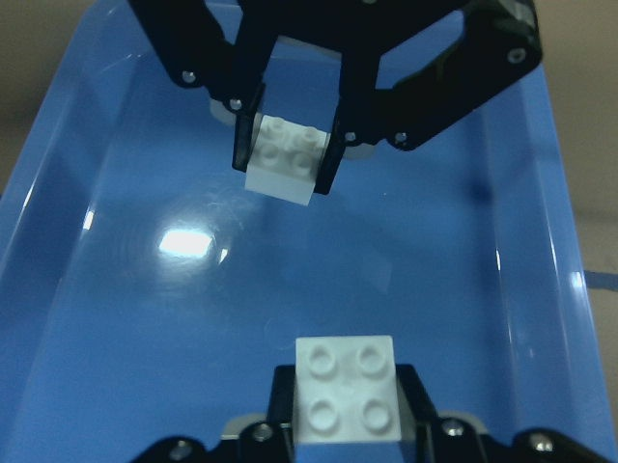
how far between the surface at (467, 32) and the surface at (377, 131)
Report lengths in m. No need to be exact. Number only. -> 0.05
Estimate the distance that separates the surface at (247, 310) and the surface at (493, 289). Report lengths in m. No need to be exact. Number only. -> 0.12
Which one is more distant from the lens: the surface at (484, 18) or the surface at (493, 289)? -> surface at (493, 289)
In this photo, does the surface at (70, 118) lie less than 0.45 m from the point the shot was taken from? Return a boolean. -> true
